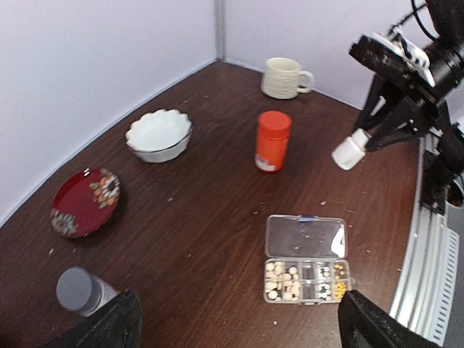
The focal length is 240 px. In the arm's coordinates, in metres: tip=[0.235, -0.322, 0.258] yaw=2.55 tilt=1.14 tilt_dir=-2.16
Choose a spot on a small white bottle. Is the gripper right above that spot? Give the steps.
Small white bottle: pixel (83, 293)
Where the gripper would land: (238, 341)
Error right in the picture ~ -0.171 m
Error up in the picture ~ 0.023 m
Picture right, in the arm's axes = (cos(yaw), sin(yaw)) = (cos(2.55), sin(2.55)) = (-0.830, 0.558)
Picture up, in the arm's axes = (-sin(yaw), cos(yaw)) = (-0.558, -0.830)
Move = error right * picture right + error up * picture up = -0.171 * (-0.830, 0.558) + 0.023 * (-0.558, -0.830) = (0.129, -0.115) m
Goal = tip + move = (0.235, -0.322) + (0.129, -0.115) = (0.364, -0.437) m
Length of the move = sqrt(0.129**2 + (-0.115)**2) = 0.173 m
Lined up (within 0.02 m)? 0.173 >= 0.02, so no
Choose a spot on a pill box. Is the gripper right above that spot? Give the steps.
Pill box: pixel (307, 271)
Where the gripper would land: (238, 341)
Error right in the picture ~ 0.100 m
Error up in the picture ~ 0.100 m
Picture right, in the arm's axes = (cos(yaw), sin(yaw)) = (cos(2.55), sin(2.55)) = (-0.830, 0.558)
Picture up, in the arm's axes = (-sin(yaw), cos(yaw)) = (-0.558, -0.830)
Move = error right * picture right + error up * picture up = 0.100 * (-0.830, 0.558) + 0.100 * (-0.558, -0.830) = (-0.139, -0.027) m
Goal = tip + move = (0.235, -0.322) + (-0.139, -0.027) = (0.096, -0.349) m
Length of the move = sqrt((-0.139)**2 + (-0.027)**2) = 0.142 m
Lined up (within 0.02 m)? 0.142 >= 0.02, so no
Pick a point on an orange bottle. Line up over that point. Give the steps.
Orange bottle: pixel (274, 123)
Where the gripper would land: (238, 341)
Error right in the picture ~ 0.054 m
Error up in the picture ~ 0.304 m
Picture right, in the arm's axes = (cos(yaw), sin(yaw)) = (cos(2.55), sin(2.55)) = (-0.830, 0.558)
Picture up, in the arm's axes = (-sin(yaw), cos(yaw)) = (-0.558, -0.830)
Move = error right * picture right + error up * picture up = 0.054 * (-0.830, 0.558) + 0.304 * (-0.558, -0.830) = (-0.214, -0.222) m
Goal = tip + move = (0.235, -0.322) + (-0.214, -0.222) = (0.021, -0.544) m
Length of the move = sqrt((-0.214)**2 + (-0.222)**2) = 0.308 m
Lined up before the move (within 0.02 m)? 0.308 >= 0.02, so no
